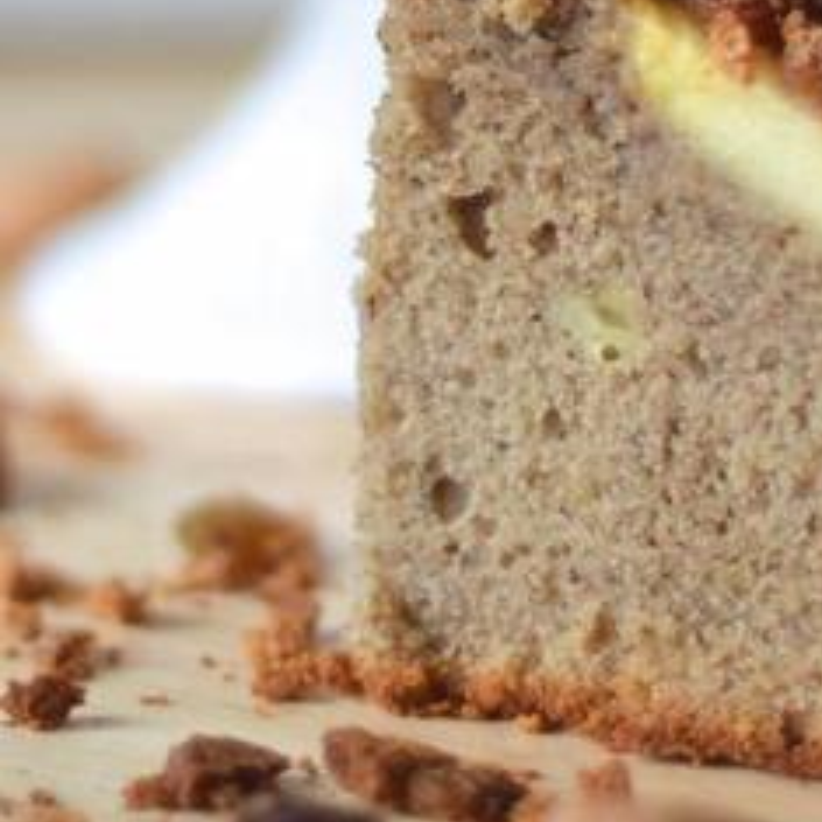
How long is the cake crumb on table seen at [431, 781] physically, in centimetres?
1.9 centimetres
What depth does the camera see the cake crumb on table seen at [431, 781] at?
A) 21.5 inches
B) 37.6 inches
A
